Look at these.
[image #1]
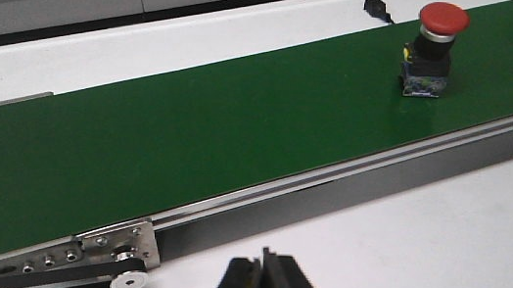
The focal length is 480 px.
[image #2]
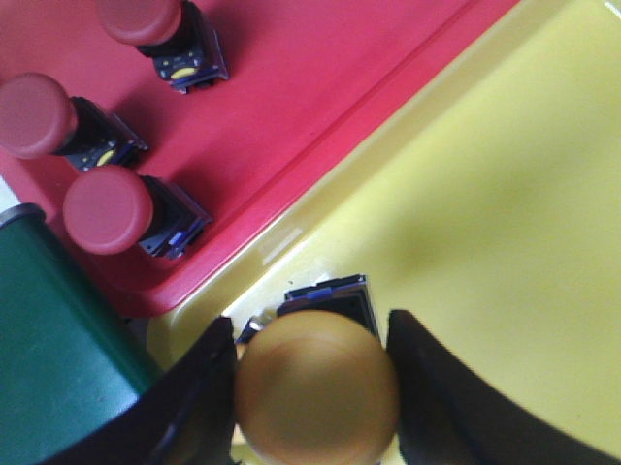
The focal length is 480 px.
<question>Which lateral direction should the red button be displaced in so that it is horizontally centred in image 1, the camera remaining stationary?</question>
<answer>left</answer>
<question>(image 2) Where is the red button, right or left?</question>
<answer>left</answer>
